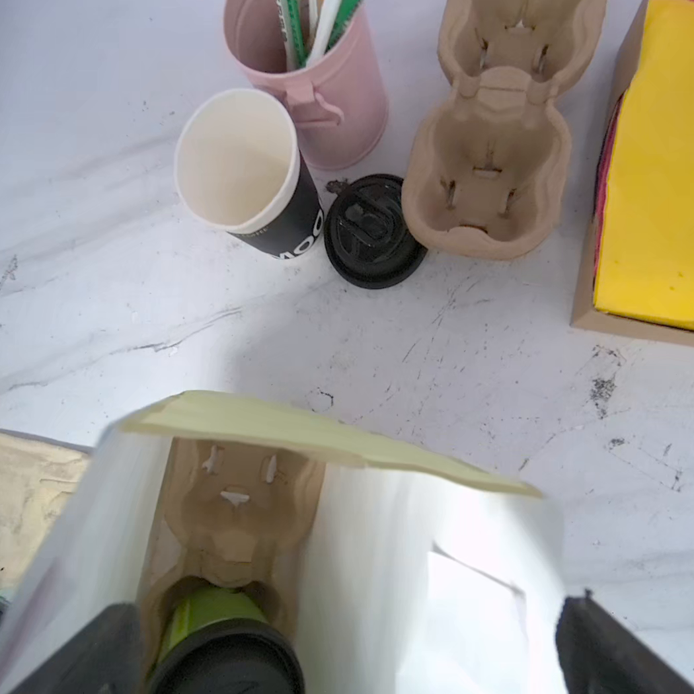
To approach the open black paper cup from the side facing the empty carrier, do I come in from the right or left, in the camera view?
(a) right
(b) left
(a) right
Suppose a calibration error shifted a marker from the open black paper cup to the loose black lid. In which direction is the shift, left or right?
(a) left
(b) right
(b) right
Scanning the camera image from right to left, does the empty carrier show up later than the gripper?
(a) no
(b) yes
(a) no
